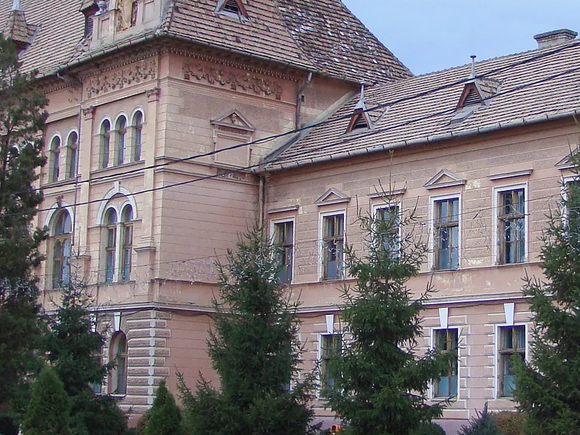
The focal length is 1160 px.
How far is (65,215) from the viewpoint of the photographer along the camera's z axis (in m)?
45.4

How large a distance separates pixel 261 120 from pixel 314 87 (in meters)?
2.81

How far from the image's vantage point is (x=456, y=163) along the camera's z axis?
36233 mm

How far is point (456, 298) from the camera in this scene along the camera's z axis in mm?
35367

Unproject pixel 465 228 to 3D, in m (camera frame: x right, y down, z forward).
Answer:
(5.41, 0.34, 35.82)

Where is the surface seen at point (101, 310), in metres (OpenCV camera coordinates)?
(-6.51, 3.21, 41.66)

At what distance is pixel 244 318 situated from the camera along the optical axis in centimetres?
2746

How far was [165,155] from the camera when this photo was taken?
132ft

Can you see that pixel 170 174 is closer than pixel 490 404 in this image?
No

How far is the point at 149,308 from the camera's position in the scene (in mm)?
39998

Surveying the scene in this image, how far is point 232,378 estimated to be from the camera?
89.5 feet

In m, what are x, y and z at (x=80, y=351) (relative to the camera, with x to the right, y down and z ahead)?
(-5.71, 3.66, 33.06)

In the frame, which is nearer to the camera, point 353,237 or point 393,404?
point 393,404

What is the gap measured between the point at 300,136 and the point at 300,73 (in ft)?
8.05

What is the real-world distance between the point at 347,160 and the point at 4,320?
12122 millimetres

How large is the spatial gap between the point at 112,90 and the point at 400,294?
70.1 feet

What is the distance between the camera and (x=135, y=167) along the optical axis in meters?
41.5

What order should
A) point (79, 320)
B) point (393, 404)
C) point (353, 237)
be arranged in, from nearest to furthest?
point (393, 404) < point (79, 320) < point (353, 237)

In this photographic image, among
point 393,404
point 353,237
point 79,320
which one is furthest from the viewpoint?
point 353,237

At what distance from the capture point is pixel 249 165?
42.8 meters

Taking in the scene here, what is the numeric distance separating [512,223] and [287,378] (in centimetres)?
1045

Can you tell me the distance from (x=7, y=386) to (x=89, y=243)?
8397 mm

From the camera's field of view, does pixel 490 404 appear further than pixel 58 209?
No
